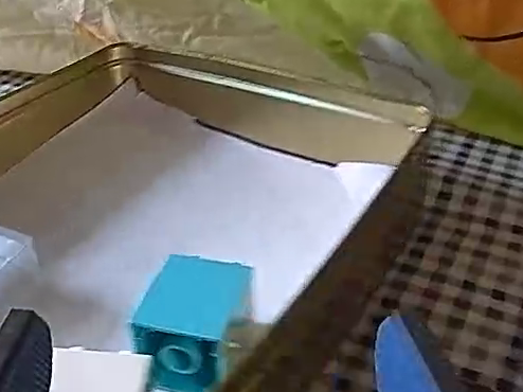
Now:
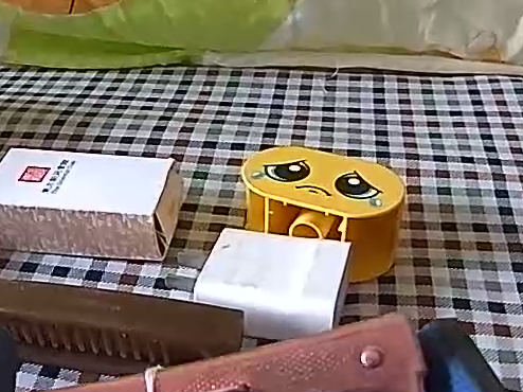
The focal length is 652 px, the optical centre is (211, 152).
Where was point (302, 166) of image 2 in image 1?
out of view
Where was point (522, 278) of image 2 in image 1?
out of view
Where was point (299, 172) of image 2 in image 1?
out of view
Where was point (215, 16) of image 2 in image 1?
out of view
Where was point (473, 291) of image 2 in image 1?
out of view
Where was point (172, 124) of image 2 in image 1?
out of view
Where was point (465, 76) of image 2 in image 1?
out of view
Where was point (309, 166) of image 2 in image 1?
out of view
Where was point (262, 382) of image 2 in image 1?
moved
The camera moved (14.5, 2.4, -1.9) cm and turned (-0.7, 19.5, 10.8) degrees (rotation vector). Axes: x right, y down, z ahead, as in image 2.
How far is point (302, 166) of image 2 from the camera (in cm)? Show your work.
Same point in image 1: out of view, so can't triangulate
Estimated depth ≈ 24.9 cm
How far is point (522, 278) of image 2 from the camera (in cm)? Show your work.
Same point in image 1: out of view, so can't triangulate
Estimated depth ≈ 23.0 cm
